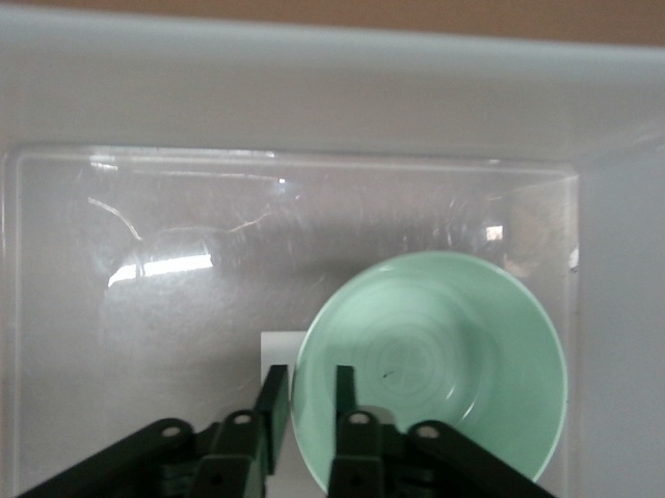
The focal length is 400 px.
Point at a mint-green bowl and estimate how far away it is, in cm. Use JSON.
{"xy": [447, 339], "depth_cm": 21.9}
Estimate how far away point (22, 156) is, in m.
0.19
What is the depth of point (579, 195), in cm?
22.8
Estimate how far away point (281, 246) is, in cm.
21.0
